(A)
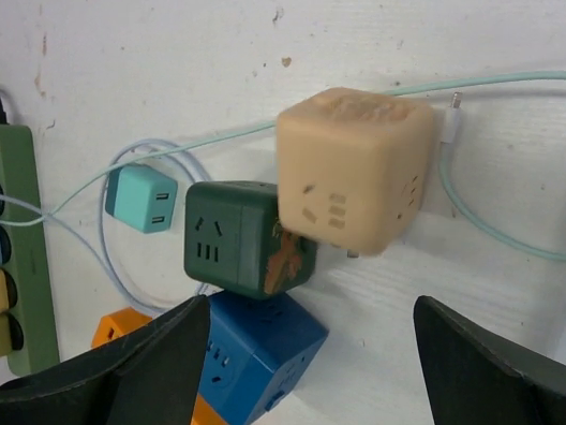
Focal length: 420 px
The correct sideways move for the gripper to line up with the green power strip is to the left.
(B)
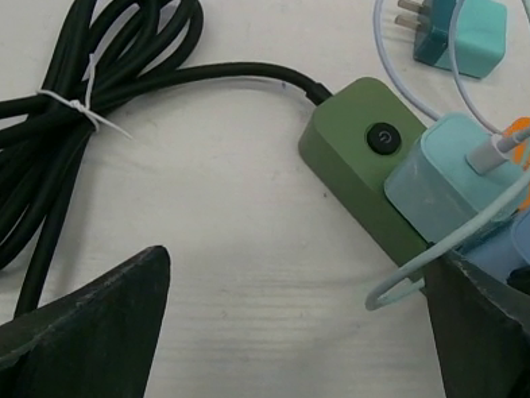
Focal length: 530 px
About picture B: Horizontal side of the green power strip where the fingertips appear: left
